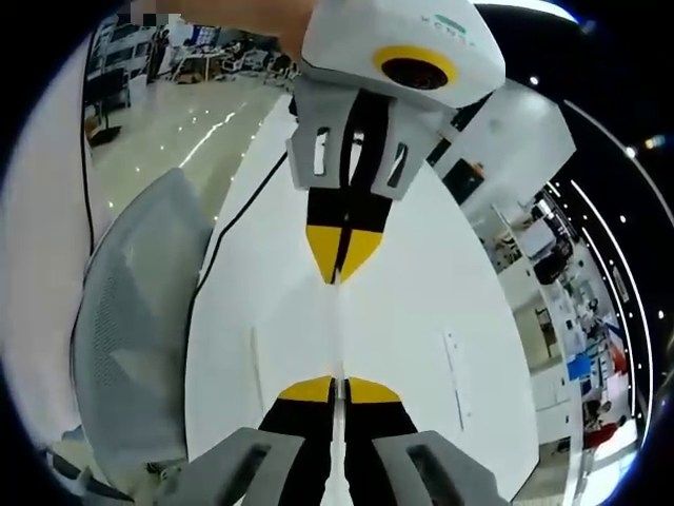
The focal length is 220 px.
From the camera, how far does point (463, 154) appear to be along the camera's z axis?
96.50 inches

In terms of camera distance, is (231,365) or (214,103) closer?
(231,365)

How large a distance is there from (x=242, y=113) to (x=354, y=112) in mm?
3908

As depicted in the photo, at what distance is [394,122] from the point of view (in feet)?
0.31

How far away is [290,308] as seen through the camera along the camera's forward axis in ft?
1.30

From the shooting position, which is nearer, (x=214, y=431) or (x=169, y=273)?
(x=214, y=431)

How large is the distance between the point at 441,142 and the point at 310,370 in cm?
377.9

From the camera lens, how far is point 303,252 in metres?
0.48

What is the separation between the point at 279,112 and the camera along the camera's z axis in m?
0.92

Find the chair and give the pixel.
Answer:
(126,316)

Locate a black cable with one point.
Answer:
(245, 207)

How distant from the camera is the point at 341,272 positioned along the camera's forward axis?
0.512 feet

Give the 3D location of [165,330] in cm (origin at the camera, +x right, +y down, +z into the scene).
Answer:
(-27.7, 9.5, 27.2)

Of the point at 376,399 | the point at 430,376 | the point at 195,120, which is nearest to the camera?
the point at 376,399

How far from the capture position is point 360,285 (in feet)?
1.65

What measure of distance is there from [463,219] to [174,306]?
4.424ft

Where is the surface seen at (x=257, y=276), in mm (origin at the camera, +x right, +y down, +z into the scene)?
(-151, 10, 401)

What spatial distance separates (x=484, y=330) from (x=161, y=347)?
88.1cm

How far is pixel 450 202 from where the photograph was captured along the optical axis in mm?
1164
